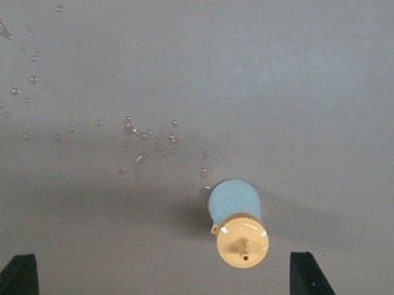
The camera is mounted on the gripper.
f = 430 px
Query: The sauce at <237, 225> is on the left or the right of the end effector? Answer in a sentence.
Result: Aligning the TCP with the sauce at <237, 225> requires a shift to the right.
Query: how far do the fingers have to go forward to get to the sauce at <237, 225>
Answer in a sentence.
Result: Only counting the approach direction, the sauce at <237, 225> is forward of the fingertip plane by 26.0 cm.
